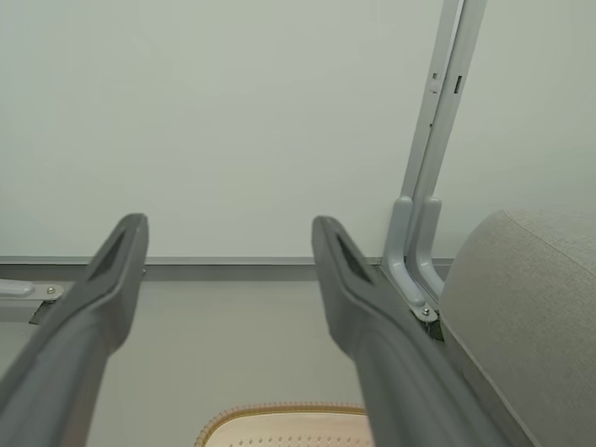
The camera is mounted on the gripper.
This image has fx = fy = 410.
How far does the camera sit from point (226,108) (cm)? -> 77.7
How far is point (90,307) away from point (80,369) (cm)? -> 1.2
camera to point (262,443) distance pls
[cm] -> 52.9
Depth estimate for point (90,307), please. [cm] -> 7.1
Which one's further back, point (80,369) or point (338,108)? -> point (338,108)
